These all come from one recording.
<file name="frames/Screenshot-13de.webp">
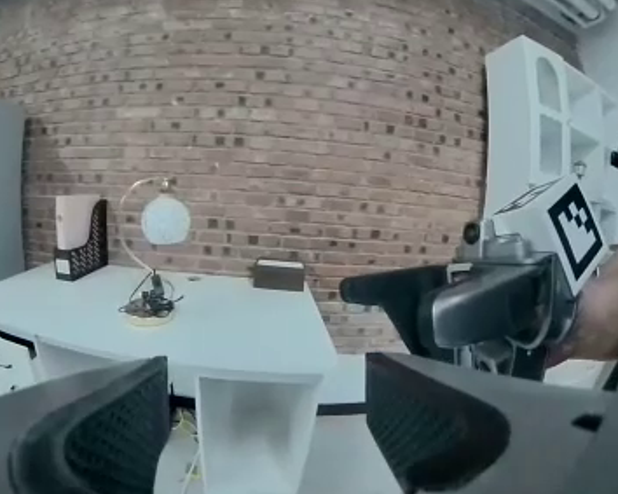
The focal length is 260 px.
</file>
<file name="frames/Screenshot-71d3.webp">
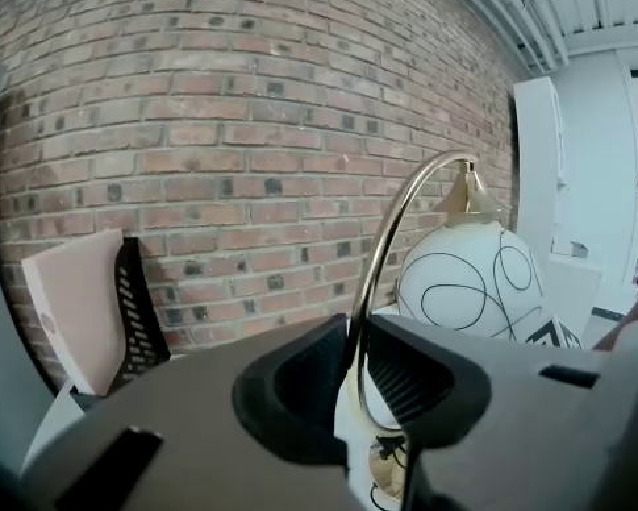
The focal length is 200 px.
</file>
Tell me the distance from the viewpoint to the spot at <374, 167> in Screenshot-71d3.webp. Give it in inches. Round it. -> 20
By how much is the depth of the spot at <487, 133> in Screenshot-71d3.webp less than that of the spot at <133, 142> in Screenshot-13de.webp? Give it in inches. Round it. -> 10
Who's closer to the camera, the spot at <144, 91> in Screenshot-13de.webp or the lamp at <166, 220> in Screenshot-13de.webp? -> lamp at <166, 220> in Screenshot-13de.webp
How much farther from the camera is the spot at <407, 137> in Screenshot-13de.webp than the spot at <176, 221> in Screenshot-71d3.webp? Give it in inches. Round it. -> 28
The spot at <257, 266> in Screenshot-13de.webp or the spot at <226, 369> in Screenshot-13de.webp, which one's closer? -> spot at <226, 369> in Screenshot-13de.webp
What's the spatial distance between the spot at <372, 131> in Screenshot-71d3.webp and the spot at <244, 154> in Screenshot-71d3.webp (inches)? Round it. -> 14
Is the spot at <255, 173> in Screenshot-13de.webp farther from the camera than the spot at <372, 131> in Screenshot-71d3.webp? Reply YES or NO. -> YES
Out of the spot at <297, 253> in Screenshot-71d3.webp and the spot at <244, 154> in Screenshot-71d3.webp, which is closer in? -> spot at <244, 154> in Screenshot-71d3.webp
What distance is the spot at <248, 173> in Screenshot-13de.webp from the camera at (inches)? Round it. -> 40
